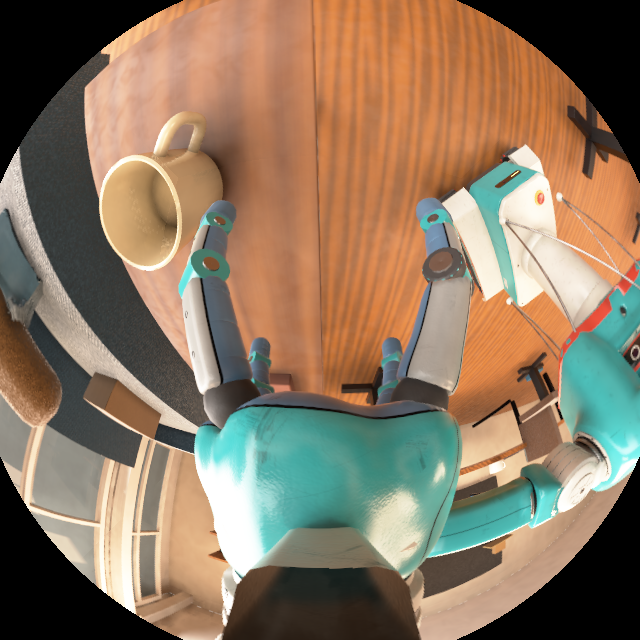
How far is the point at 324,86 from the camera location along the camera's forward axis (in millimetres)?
310

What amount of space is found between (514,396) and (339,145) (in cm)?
351.8

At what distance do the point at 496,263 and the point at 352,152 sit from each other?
604mm

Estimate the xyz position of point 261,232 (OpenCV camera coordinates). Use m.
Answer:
(-0.061, -0.091, 0.199)

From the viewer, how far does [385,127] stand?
0.393m

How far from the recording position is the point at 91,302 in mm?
300

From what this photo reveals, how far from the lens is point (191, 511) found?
1672 millimetres

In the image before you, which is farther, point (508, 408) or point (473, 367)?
point (508, 408)

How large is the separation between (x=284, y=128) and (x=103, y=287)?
0.591 meters

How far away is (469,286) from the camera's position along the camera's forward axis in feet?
0.169

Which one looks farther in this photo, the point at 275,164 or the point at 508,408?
the point at 508,408

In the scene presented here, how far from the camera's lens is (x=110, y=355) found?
378 mm

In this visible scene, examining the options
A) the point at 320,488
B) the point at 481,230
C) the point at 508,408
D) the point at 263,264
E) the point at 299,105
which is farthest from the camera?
the point at 508,408

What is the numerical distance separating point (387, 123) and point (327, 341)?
0.945 metres

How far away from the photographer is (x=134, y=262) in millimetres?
131

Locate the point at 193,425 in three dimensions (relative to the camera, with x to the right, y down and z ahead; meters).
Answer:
(-0.584, 0.487, 0.760)

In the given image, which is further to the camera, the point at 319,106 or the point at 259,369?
the point at 319,106

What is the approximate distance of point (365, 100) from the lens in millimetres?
336

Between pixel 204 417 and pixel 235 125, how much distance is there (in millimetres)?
1080

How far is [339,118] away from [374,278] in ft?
1.886

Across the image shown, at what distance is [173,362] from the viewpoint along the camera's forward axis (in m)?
0.662

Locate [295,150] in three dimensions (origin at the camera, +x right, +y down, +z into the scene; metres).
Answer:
(-0.022, -0.149, 0.141)

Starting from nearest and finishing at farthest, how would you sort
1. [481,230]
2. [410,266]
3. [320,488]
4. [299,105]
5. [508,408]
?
[320,488] < [299,105] < [481,230] < [410,266] < [508,408]
